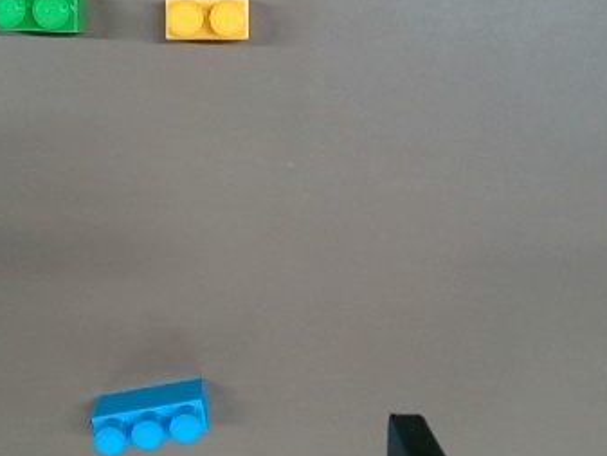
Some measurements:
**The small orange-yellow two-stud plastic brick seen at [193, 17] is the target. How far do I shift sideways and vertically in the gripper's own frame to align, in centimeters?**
1.7 cm to the left / 14.0 cm up

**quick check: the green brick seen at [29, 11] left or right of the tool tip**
Left

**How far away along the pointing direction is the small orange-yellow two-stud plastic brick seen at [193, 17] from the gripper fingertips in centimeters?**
Approx. 36.6 cm

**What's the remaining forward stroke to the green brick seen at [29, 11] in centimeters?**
Approx. 37.3 cm

